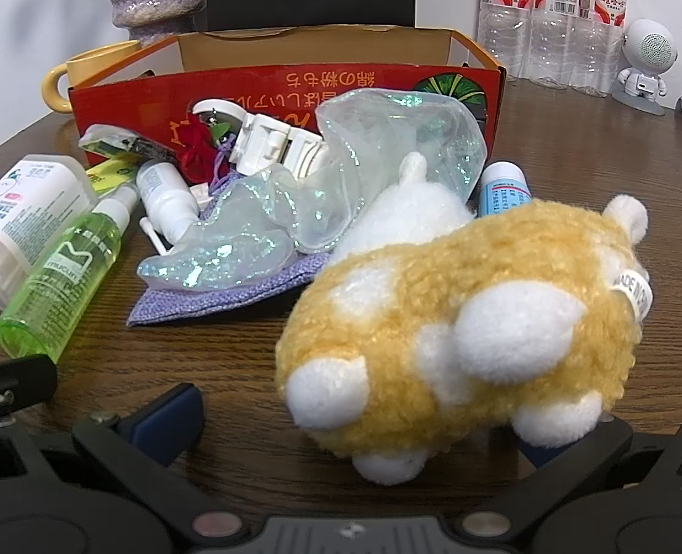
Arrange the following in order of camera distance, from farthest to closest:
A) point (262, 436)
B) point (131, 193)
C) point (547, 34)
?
point (547, 34) > point (131, 193) > point (262, 436)

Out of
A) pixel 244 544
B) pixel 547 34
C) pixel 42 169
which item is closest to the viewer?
pixel 244 544

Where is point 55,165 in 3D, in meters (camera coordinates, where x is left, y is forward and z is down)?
(0.152, 0.204, -0.059)

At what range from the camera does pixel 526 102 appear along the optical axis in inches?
18.24

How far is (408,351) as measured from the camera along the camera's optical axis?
0.101 meters

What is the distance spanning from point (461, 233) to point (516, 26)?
55.3 centimetres

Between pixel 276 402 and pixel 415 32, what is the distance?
0.432m

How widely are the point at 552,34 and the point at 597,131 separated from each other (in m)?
0.200

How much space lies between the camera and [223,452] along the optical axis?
141 mm

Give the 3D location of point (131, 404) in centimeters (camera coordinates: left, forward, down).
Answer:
(7.9, 15.5, 4.7)

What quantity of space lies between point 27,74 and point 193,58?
18.82 inches

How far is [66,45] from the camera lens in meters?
0.621

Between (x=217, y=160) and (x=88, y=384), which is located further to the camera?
(x=217, y=160)

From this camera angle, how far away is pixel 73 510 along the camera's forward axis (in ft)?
0.170

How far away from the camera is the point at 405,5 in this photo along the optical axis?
44.5 centimetres

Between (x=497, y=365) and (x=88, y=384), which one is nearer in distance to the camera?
(x=497, y=365)

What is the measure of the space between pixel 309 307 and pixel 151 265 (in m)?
0.111

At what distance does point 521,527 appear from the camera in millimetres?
53

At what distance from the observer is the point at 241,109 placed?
0.265 meters

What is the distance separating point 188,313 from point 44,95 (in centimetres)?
46.9

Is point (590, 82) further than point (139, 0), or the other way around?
point (590, 82)

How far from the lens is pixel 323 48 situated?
46.2 cm

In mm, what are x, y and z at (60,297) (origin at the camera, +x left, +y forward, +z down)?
(119, 169, 9)
